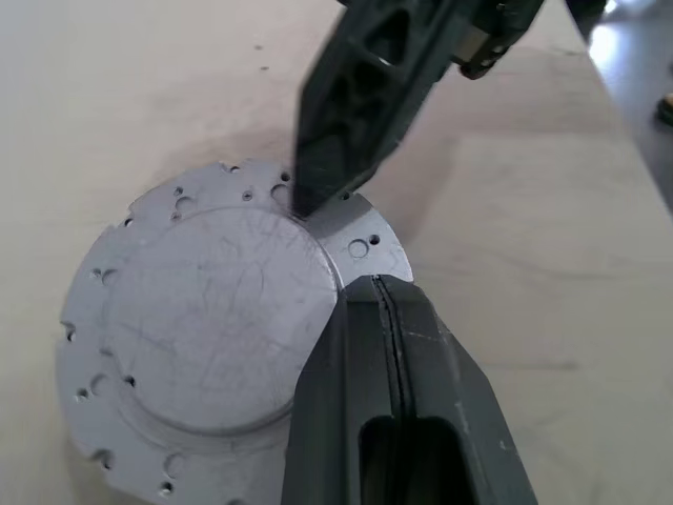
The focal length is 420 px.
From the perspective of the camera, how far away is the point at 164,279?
0.111m

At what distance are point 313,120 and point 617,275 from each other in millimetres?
108

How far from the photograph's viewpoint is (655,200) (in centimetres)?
14.6

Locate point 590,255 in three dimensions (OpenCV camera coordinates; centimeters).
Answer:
(8.4, 0.0, 13.6)

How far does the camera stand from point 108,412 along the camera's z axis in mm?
97

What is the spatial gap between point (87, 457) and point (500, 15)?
0.150 metres

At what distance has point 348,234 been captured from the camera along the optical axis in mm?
120

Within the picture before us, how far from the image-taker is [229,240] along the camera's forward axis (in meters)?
0.115

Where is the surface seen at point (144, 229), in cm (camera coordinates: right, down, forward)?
(-5.7, -0.7, 12.2)

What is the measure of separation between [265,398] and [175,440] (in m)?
0.022

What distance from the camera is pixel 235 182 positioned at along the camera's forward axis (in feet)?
0.421

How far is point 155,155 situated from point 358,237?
0.129 m

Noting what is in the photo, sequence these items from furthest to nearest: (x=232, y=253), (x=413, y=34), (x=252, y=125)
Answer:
1. (x=252, y=125)
2. (x=232, y=253)
3. (x=413, y=34)

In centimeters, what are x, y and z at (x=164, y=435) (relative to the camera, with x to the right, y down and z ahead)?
(-3.9, 4.1, 9.3)

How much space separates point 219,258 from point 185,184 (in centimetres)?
3.2

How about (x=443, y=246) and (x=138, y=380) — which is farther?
(x=443, y=246)

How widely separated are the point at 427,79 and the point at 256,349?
2.87 inches

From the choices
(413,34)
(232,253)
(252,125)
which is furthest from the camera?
(252,125)

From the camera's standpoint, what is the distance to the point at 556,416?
0.354 ft

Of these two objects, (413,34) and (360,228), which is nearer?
(413,34)

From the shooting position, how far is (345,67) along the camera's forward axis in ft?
0.284

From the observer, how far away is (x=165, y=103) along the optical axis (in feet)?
0.732

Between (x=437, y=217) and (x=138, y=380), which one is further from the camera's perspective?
(x=437, y=217)
